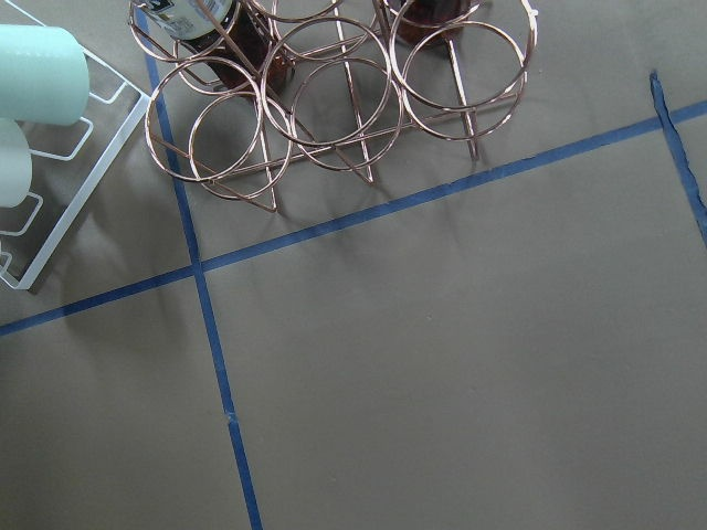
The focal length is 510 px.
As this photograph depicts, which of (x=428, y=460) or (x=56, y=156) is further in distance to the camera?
(x=56, y=156)

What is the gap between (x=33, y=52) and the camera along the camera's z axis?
1.211 feet

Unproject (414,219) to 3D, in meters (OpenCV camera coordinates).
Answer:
(0.050, -0.040, 0.421)

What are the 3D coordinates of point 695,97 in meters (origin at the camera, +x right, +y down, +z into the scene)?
(0.254, -0.127, 0.380)

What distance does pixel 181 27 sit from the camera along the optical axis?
1.116 feet

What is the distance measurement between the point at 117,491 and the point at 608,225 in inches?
18.71

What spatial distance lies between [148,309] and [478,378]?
298mm

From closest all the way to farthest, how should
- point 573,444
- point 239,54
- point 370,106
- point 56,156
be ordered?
point 239,54 < point 573,444 < point 370,106 < point 56,156

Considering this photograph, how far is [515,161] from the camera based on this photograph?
406 millimetres

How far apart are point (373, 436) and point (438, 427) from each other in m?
0.052

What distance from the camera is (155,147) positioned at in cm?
48.3

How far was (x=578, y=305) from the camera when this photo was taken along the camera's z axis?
388mm

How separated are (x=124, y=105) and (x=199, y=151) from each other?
9.5 centimetres

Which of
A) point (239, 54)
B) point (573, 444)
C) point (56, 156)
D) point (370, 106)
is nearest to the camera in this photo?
point (239, 54)

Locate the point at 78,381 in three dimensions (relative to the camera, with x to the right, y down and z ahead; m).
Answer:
(-0.259, 0.107, 0.482)

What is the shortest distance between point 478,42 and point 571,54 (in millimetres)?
73

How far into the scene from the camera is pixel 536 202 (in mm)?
400

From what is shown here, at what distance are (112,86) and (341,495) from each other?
0.430m

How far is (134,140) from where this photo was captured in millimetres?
488

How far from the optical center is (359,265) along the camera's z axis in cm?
42.9

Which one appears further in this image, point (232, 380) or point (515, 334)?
point (232, 380)

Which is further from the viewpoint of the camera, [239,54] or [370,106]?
[370,106]

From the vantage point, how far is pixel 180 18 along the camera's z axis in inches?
13.08
